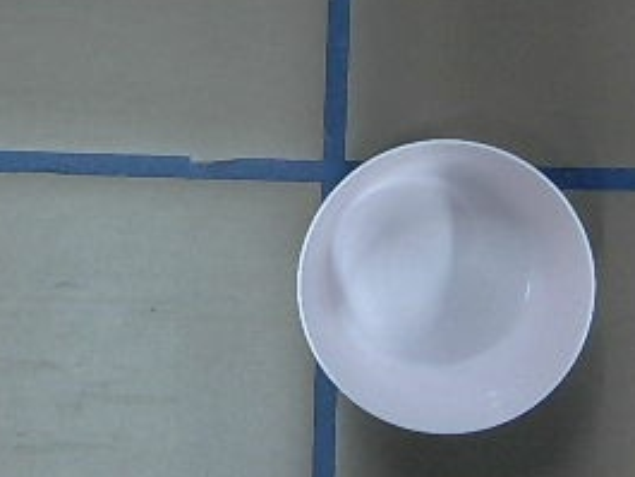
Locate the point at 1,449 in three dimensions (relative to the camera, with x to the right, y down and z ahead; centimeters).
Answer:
(-14.4, 9.6, 51.2)

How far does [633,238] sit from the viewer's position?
50.1 cm

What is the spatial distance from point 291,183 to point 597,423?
0.172 meters

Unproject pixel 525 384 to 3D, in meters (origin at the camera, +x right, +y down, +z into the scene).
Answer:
(0.086, 0.060, 0.475)

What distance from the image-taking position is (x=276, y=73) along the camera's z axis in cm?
48.9

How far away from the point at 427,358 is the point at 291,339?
61 millimetres

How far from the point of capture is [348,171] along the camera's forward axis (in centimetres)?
49.6

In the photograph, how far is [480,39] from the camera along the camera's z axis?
0.488m

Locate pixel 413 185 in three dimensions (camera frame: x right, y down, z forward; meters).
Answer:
(0.042, -0.023, 0.492)

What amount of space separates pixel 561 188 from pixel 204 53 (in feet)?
0.553

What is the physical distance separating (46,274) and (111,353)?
4.6 centimetres

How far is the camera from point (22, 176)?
49.4 centimetres

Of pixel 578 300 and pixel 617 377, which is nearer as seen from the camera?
pixel 578 300

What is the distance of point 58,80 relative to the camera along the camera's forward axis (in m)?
0.489

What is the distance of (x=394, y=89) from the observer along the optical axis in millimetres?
491

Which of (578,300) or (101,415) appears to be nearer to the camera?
(578,300)

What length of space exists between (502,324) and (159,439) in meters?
0.162

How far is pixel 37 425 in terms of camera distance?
1.674 ft

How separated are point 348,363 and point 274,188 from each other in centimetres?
8.3

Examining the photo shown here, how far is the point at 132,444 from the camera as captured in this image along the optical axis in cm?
51.2
